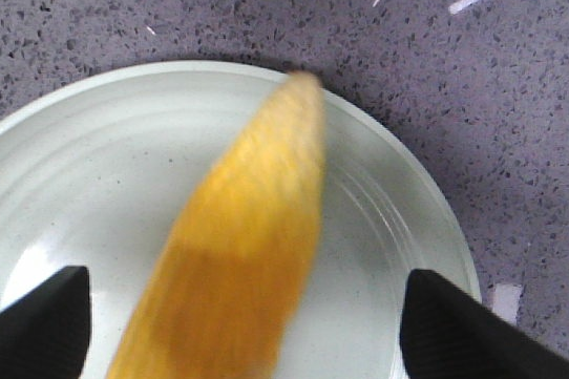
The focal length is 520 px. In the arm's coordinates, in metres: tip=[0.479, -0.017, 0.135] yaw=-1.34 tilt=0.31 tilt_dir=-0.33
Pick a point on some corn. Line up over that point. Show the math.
Corn: pixel (190, 373)
Going straight down, the gripper lands at: (240, 275)
Offset right in the picture: about -0.013 m
Offset up in the picture: about -0.025 m
Picture right, in the arm's axes = (cos(yaw), sin(yaw)) = (cos(-1.34), sin(-1.34)) = (0.229, -0.973)
Picture up, in the arm's axes = (-sin(yaw), cos(yaw)) = (0.973, 0.229)
Move = offset right * picture right + offset up * picture up = -0.013 * (0.229, -0.973) + (-0.025) * (0.973, 0.229) = (-0.027, 0.007) m
Goal = tip + move = (0.479, -0.017) + (-0.027, 0.007) = (0.452, -0.010) m
Length of the move = sqrt((-0.027)^2 + 0.007^2) = 0.028 m
Lined up to begin with (within 0.02 m)? 0.028 >= 0.02, so no
